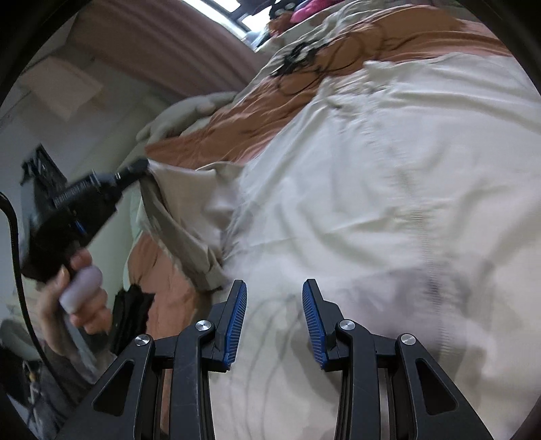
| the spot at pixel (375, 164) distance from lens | 213 millimeters |
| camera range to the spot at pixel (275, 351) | 166 millimeters |
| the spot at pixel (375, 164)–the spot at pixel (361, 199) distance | 51 millimeters |
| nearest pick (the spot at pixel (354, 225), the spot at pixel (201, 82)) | The spot at pixel (354, 225) |
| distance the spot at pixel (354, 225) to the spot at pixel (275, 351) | 143 millimeters |
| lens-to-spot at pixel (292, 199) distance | 292 millimeters |
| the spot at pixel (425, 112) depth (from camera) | 190 millimeters |
